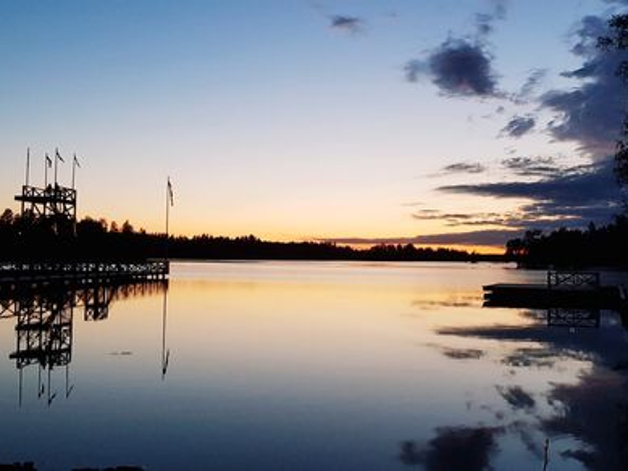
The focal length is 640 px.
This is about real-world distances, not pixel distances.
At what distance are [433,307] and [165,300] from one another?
24326mm

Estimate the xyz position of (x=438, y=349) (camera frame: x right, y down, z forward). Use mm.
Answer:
(5714, 5232, 28990)

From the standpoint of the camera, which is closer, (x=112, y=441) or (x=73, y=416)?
(x=112, y=441)

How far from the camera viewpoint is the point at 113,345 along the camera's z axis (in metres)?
29.4

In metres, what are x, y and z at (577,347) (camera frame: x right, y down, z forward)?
(11.72, 5.00, 27.85)

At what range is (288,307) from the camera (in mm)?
56030

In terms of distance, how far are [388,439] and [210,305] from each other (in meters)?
42.8

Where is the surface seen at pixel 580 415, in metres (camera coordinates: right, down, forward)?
(6.64, 4.49, 15.58)

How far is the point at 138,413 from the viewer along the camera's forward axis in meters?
16.4

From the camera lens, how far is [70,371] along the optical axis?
74.4ft

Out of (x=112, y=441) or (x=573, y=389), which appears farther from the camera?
(x=573, y=389)

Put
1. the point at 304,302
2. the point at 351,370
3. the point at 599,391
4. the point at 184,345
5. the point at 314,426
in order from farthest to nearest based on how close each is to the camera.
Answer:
the point at 304,302, the point at 184,345, the point at 351,370, the point at 599,391, the point at 314,426

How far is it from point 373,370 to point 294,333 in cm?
1288

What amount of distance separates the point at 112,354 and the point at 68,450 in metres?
14.6

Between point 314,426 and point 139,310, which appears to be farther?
point 139,310

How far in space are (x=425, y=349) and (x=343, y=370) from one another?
658cm

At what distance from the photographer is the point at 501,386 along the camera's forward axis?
778 inches

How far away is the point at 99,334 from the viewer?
3309 centimetres

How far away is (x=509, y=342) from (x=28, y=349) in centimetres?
2138

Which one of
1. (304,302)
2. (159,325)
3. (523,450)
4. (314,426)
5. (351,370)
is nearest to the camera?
(523,450)

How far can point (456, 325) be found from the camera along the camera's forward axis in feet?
133

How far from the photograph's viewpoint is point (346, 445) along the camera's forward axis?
13.4 m

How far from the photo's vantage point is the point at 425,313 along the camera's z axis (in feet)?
166
